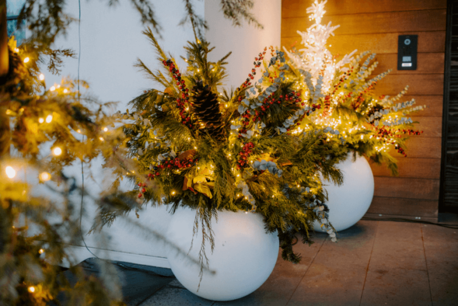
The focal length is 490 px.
Can the hand, opened 2.1 m, get around the evergreen arrangement seen at (225, 148)? Write 1 for yes and 0 for no.
1
Compared to 0.6 m, is the white spherical planter seen at (228, 255) wider? Write 1 for yes and 0 for no.
0
Check whether the width of the red berry sprig seen at (184, 94) is under 0.03 m. Write 1 for yes and 0 for no.
0
Depth to the white spherical planter seen at (228, 255), please. Round it.
2.0 m
How wide is the pine cone seen at (208, 110) from the gripper's point of view? Round it.
0.1 m
